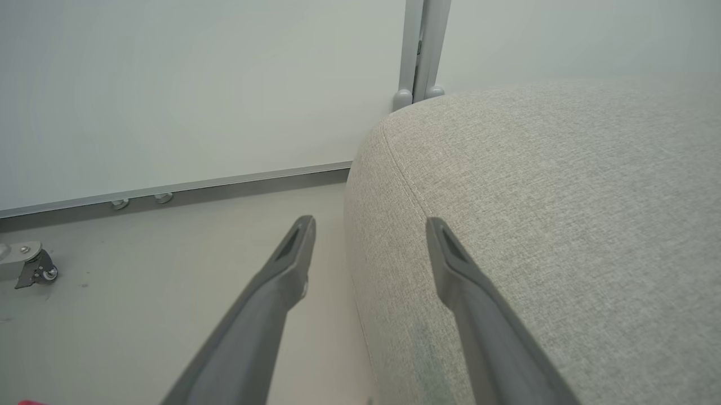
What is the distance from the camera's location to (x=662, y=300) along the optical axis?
0.385 ft

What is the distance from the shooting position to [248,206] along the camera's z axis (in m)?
0.643

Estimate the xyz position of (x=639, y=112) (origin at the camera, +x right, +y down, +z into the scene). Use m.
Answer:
(0.238, -0.077, 0.224)

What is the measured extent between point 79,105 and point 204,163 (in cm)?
21.1

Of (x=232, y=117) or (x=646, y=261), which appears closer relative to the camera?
(x=646, y=261)

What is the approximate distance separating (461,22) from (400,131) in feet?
1.191

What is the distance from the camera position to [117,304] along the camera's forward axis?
1.562 ft

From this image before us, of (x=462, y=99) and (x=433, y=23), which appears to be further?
(x=433, y=23)

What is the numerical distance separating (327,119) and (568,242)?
48.3 centimetres

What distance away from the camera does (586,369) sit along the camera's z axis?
11.2 cm

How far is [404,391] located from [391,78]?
1.645 ft

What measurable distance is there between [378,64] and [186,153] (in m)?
0.411

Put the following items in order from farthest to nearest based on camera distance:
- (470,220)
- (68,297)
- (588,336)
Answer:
(68,297) → (470,220) → (588,336)

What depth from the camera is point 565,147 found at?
19.5cm

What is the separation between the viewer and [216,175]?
58.9 centimetres

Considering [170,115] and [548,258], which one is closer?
[548,258]

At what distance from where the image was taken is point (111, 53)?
401 mm

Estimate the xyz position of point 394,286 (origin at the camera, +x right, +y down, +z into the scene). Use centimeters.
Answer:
(2.4, 6.0, 19.7)

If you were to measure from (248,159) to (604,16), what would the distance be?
0.774m

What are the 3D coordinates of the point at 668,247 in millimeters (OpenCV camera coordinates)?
(157, 23, 132)

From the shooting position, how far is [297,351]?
0.425 meters

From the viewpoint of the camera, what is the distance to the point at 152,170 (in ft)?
1.794

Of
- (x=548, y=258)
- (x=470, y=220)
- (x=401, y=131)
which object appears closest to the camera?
(x=548, y=258)
